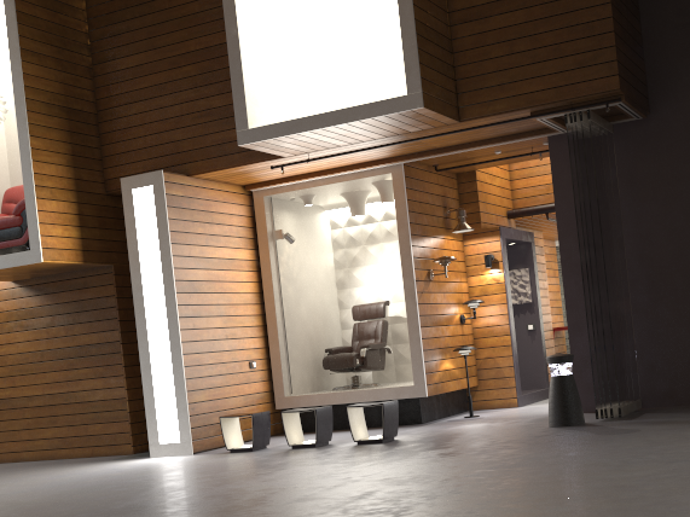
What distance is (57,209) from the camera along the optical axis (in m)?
11.9

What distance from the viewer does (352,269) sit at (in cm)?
1448

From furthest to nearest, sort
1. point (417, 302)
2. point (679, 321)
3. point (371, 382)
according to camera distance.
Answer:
point (371, 382)
point (417, 302)
point (679, 321)

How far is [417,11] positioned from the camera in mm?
10064

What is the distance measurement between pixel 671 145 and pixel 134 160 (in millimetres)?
5945

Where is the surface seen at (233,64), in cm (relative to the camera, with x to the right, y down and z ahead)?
(-109, -190, 1081)

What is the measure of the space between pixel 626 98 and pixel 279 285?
194 inches

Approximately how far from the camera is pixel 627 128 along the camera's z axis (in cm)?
1133

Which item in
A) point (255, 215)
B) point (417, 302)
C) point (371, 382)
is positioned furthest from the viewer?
point (371, 382)

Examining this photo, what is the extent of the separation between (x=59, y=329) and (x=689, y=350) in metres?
7.27

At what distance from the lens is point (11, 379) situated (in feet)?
43.6

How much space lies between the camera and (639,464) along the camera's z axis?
6735 mm

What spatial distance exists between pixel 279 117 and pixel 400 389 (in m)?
3.38

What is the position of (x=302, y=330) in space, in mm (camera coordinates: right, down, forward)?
(-535, 915, 13584)

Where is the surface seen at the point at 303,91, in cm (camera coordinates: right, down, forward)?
(-44, -180, 1186)

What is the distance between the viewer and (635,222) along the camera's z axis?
1126 cm

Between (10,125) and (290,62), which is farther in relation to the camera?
(10,125)

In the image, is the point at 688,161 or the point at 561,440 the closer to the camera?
the point at 561,440

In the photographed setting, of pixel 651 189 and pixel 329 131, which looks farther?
pixel 651 189

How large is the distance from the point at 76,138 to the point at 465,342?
5251 mm

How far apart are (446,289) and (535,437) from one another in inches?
160

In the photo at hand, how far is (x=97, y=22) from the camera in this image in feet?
42.0

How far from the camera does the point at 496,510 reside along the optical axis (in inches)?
218
